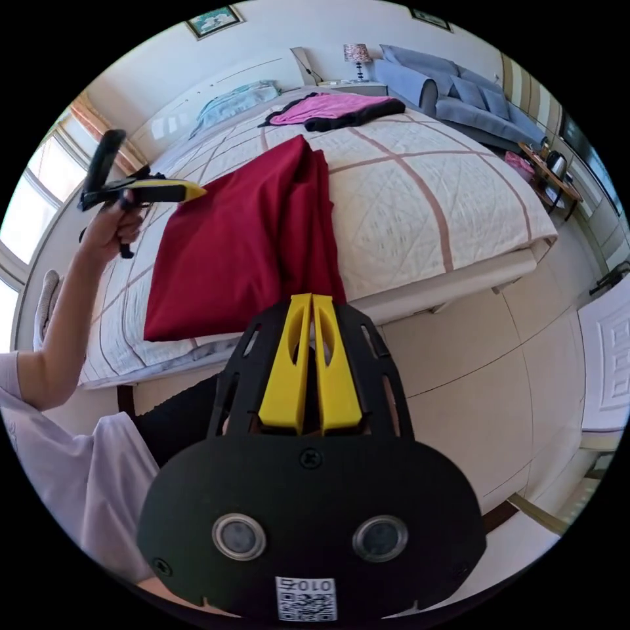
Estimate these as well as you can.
how far away is the spot at pixel [446, 259] from the spot at pixel [373, 396]
(Unit: inches) Answer in JSON. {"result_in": 8.1}
distance from the spot at pixel [407, 273] to the spot at pixel [173, 415]? (Unit: inches) Answer in JSON. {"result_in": 16.0}
Camera-to-spot at pixel [317, 251] range? (Unit: inches) Answer in JSON. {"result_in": 6.4}
Give me the difference in range between the spot at pixel [373, 396] and the spot at pixel [376, 479], the first being farther. (Unit: inches) Answer in JSON. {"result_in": 1.0}
Need depth of the spot at pixel [446, 259] from the camera. (Unit: inches) Answer in JSON. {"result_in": 7.0}
How far is the spot at pixel [407, 273] from where the picture was taken? (Unit: inches) Answer in JSON. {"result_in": 7.5}
